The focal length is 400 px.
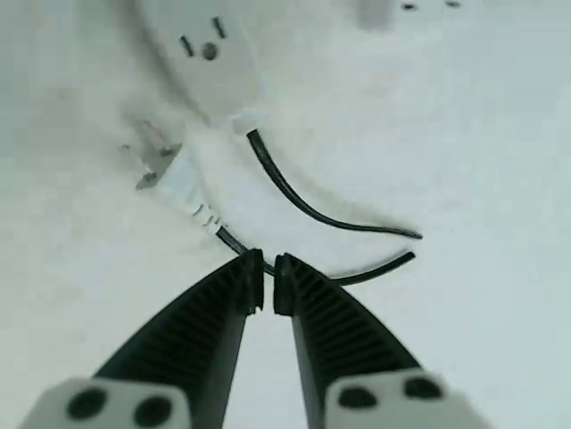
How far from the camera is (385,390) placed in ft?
0.248

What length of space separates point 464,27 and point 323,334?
175 mm

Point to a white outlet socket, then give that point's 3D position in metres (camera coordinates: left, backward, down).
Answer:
(210, 53), at (0.029, -0.138, -0.055)

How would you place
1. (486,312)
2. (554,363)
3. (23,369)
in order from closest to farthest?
(23,369) → (486,312) → (554,363)

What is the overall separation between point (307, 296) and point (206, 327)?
0.096ft

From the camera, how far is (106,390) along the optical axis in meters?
0.074

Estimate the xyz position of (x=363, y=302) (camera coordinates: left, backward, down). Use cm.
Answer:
(-3.9, -23.2, 5.0)

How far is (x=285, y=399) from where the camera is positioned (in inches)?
9.04

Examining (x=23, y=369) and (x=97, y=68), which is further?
(x=23, y=369)

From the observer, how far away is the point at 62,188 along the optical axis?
0.154m

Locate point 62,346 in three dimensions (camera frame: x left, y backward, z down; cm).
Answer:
(9.9, -17.2, 5.6)

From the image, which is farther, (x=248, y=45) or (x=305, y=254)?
(x=305, y=254)

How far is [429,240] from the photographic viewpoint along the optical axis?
23.6cm

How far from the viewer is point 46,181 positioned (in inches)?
5.94

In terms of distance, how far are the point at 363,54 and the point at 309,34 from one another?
0.028m

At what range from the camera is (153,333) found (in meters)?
0.093

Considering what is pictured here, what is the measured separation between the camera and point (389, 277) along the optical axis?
9.17 inches

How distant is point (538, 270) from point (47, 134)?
30.5 centimetres

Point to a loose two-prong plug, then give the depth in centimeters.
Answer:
(165, 171), 16.4 centimeters
